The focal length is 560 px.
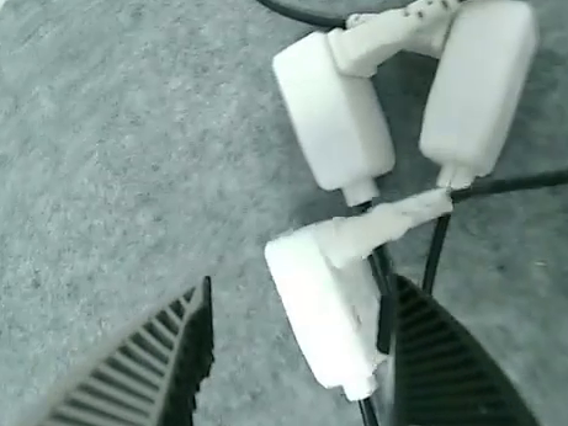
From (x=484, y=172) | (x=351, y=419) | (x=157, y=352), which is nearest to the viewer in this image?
(x=157, y=352)

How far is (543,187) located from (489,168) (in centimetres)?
2.4

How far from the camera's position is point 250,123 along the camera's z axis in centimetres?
22.3

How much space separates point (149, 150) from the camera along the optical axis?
9.39 inches

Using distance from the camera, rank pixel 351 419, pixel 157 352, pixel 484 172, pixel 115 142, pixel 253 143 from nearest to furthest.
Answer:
pixel 157 352
pixel 484 172
pixel 351 419
pixel 253 143
pixel 115 142

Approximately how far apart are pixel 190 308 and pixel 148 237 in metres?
0.13

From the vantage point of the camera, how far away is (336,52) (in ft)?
0.59

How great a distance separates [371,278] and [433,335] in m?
0.09

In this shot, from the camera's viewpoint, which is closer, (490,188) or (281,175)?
(490,188)

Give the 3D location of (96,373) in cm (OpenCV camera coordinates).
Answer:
(-3.1, 2.7, 9.3)

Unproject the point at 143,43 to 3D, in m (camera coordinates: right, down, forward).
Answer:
(-0.062, -0.075, 0.244)

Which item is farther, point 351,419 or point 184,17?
point 184,17

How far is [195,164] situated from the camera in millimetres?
230

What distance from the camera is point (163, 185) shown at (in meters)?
0.23

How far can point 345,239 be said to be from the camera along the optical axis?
176mm

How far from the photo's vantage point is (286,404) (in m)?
0.21

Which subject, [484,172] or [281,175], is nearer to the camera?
[484,172]

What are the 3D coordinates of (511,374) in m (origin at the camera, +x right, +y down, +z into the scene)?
(0.074, 0.052, 0.184)

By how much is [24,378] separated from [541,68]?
24.6 cm

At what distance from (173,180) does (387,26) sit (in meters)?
0.11

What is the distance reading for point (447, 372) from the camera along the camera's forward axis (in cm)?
9.6

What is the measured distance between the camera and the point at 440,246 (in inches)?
7.40

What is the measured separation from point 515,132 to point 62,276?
0.20 meters
